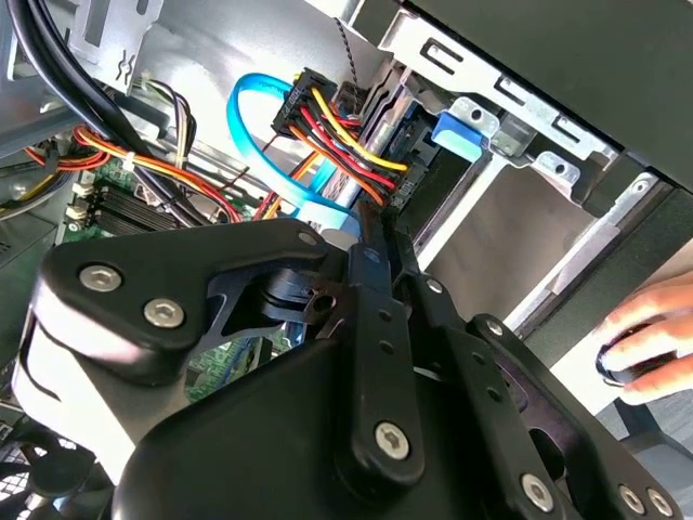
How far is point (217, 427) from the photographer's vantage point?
0.200 ft

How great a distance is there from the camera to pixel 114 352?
66 mm

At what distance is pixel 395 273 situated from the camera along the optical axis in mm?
133

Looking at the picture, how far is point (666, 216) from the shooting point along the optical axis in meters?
0.138

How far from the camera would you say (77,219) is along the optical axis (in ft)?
0.984

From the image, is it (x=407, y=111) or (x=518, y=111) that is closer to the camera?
(x=518, y=111)

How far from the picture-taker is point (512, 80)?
0.122 m

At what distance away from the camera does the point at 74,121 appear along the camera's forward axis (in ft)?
0.814

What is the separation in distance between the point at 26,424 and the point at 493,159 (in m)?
0.401

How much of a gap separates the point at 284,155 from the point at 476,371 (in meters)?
0.248

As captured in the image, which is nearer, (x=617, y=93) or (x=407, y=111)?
(x=617, y=93)

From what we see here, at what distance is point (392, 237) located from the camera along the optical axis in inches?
5.76

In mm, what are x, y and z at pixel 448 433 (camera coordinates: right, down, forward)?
(19, 33, 79)

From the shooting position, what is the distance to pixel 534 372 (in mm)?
108

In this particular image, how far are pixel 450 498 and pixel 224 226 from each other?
7.2 cm

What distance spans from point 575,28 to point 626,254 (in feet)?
0.250

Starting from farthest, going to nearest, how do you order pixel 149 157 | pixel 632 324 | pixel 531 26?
1. pixel 632 324
2. pixel 149 157
3. pixel 531 26

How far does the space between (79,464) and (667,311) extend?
468 mm

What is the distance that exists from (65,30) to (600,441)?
0.319 metres

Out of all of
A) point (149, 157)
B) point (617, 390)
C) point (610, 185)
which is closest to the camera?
point (610, 185)

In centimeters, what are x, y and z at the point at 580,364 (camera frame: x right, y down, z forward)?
(22.1, 10.1, 40.0)

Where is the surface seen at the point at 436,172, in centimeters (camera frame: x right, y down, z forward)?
(3.3, -3.0, 15.4)

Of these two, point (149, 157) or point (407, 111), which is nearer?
point (407, 111)
